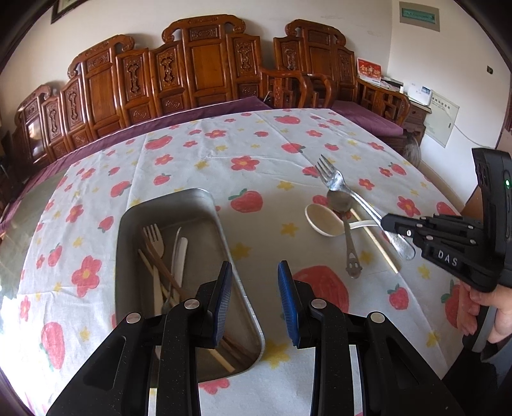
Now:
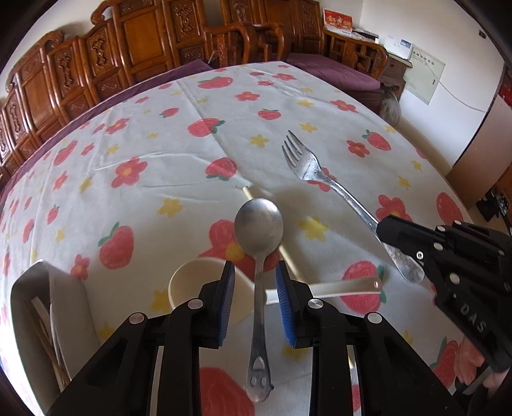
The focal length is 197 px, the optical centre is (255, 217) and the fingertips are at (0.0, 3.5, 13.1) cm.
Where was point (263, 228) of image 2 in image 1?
[342, 199]
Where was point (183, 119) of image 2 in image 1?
[275, 140]
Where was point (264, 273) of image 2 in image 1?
[346, 218]
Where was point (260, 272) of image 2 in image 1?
[344, 218]
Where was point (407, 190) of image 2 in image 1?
[416, 197]
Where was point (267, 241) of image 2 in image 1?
[345, 205]
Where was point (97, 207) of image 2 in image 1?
[221, 179]
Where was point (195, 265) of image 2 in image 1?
[315, 206]
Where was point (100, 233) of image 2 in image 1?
[228, 193]
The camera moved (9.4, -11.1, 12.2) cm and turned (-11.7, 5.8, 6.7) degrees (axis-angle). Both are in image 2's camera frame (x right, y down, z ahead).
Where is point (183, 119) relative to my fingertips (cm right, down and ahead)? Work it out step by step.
Match in image 1: (275, 140)
Lens distortion: too large to triangulate
Depth by eye ≈ 27.2 cm
Right of the camera ≈ -11.6 cm
Down from the camera ≈ -15.7 cm
Offset = (right, down, depth) - fingertips = (-11.6, -15.7, 27.2) - (0.0, 3.5, 13.1) = (-11.6, -19.2, 14.1) cm
Is that point where the fingertips would close? no
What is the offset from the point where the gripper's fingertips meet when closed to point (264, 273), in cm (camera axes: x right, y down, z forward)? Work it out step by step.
Match in image 1: (346, 218)
Lens distortion: small
With the camera's turn undone = (346, 218) rotated by (11.7, -5.8, -6.7) degrees = (322, 169)
Shift in y = 169 - 273 = -104 px
Pixels from centre = 169 - 217 = -48 px
Depth = (focal length · move down - pixels from centre · move ahead) / shift = (197 · (-11.1) - (-48) · 12.2) / (-104) = (-2186.7 - (-585.6)) / (-104) = -1601.1 / (-104) = 15.4 cm
Right of the camera = (x - centre x) · depth / focal length = (264 - 255) · 15.4 / 197 = 0.7 cm
Down from the camera = (y - centre y) · depth / focal length = (273 - 217) · 15.4 / 197 = 4.4 cm
Offset = (right, down, depth) - fingertips = (0.7, 4.4, 15.4) - (0.0, 3.5, 13.1) = (0.7, 0.9, 2.3) cm
Is that point where the fingertips would close? no
